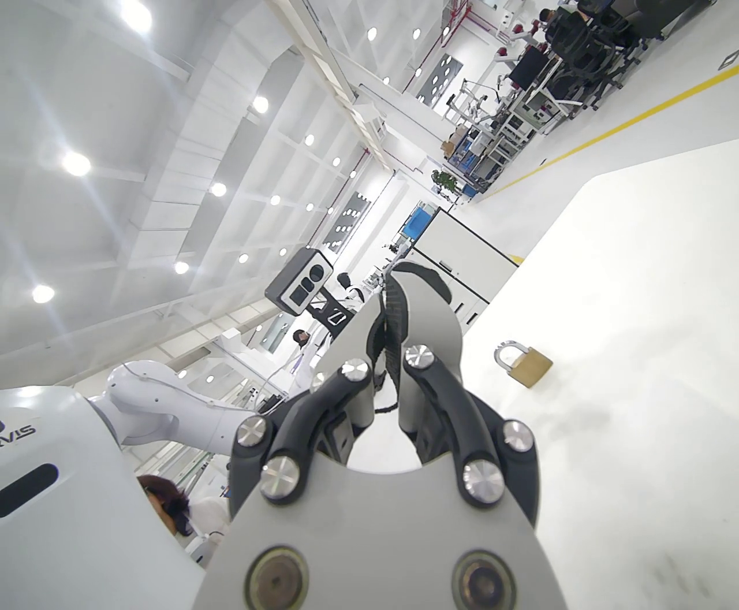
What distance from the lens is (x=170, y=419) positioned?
513 millimetres

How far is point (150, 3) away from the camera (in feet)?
6.813

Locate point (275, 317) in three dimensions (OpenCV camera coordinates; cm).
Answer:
(-205.8, 63.1, 598.3)

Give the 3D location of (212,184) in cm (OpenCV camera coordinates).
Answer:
(-217.2, -143.3, 371.3)

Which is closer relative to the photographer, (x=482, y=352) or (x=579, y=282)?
(x=579, y=282)

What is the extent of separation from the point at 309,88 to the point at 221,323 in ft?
14.341

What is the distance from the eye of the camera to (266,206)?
4.775 metres

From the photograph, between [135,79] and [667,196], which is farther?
[135,79]

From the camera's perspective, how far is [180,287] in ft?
13.892

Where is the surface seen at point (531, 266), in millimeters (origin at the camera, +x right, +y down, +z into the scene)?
(321, -44, 544)

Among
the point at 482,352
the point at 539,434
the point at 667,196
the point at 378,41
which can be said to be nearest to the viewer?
the point at 539,434

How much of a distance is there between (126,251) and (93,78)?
185.7 cm

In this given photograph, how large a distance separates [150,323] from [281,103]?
151.67 inches

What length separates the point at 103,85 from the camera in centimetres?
217.6

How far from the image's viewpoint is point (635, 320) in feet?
0.823

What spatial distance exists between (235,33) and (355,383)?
4052 mm

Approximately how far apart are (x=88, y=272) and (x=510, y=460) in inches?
172.86

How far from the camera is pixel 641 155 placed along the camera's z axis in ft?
5.528

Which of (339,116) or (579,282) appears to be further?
(339,116)

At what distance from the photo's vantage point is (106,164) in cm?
256.2

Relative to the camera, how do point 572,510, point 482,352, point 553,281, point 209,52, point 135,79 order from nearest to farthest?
point 572,510 → point 553,281 → point 482,352 → point 135,79 → point 209,52

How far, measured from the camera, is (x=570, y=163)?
9.470ft

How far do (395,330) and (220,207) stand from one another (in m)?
4.614
